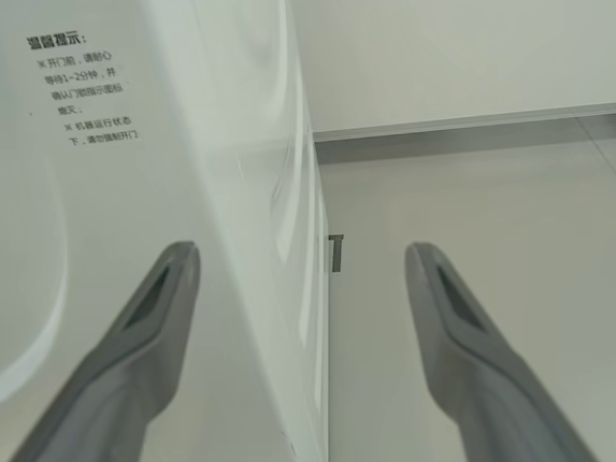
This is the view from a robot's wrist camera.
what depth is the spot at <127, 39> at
It's roughly 183 mm from the lens.
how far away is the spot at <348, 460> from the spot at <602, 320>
Approximately 338 mm.
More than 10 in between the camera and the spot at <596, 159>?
Yes
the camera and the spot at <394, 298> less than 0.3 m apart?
No
